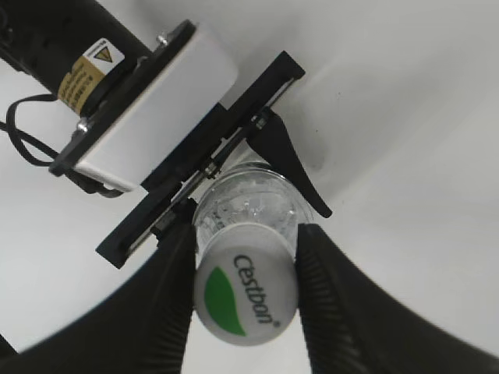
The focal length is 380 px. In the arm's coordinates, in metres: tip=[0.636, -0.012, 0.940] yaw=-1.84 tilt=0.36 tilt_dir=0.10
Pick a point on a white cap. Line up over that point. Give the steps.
White cap: pixel (245, 294)
Going straight down, the gripper lands at: (247, 252)
Offset right in the image ≈ 0.001 m
Offset up in the image ≈ -0.007 m
Image right, in the arm's axes = (cos(yaw), sin(yaw)) = (cos(-1.84), sin(-1.84)) = (-0.266, -0.964)
Image up, in the arm's axes = (-sin(yaw), cos(yaw)) = (0.964, -0.266)
Move = offset right × image right + offset up × image up = 0.001 × (-0.266, -0.964) + (-0.007) × (0.964, -0.266) = (-0.007, 0.001) m
Goal = tip + move = (0.636, -0.012) + (-0.007, 0.001) = (0.629, -0.011) m
Length of the move = √((-0.007)² + 0.001²) = 0.007 m
Lined up already (within 0.02 m)? 0.007 < 0.02, so yes
